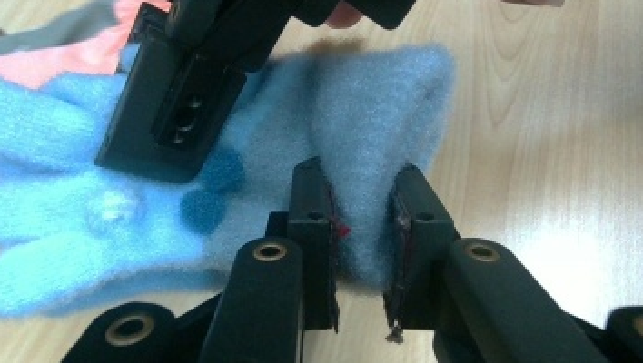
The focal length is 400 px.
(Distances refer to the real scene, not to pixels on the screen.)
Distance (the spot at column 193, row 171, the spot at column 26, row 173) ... 5.5 centimeters.
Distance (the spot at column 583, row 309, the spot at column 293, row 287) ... 16.1 centimeters.
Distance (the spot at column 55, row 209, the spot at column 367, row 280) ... 9.4 centimeters.
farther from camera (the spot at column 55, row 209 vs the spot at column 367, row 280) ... The spot at column 55, row 209.
